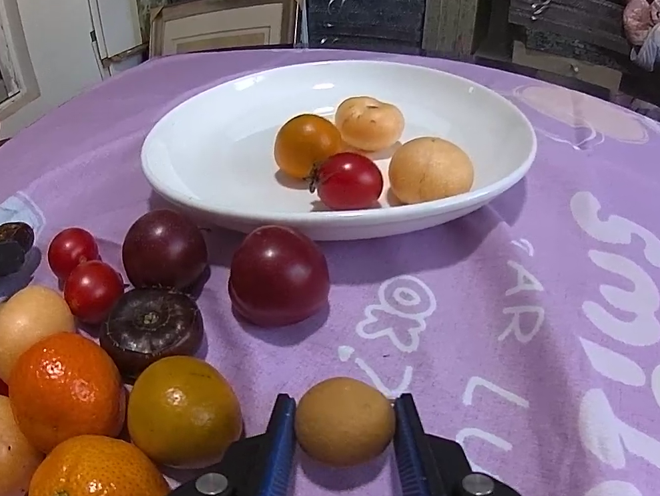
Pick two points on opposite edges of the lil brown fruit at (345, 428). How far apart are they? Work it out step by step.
Actual span ≈ 2.6 cm
Edges: (345, 377), (345, 466)
Span in pixels = 466 - 377 = 89 px
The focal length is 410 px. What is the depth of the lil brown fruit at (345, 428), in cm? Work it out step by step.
Distance from the camera = focal length * actual span / span in pixels = 410 * 2.6 / 89 = 12.0 cm
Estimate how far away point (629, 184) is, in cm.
25.5
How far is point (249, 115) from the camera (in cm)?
31.0
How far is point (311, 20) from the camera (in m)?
1.153
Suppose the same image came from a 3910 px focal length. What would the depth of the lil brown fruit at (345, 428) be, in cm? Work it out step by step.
Distance from the camera = focal length * actual span / span in pixels = 3910 * 2.6 / 89 = 114.2 cm
